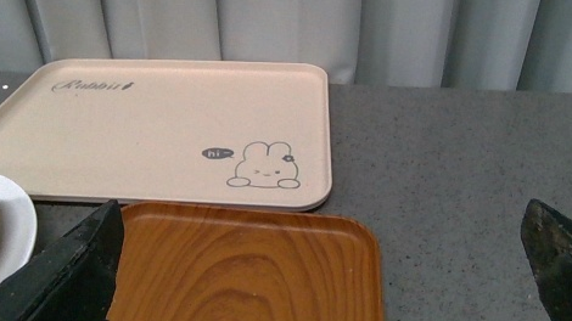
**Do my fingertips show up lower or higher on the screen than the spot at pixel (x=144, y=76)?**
lower

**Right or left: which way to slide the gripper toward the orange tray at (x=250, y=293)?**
left

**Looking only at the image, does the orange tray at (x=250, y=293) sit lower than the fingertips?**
yes

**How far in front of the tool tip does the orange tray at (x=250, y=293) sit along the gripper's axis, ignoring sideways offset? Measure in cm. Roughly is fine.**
16 cm

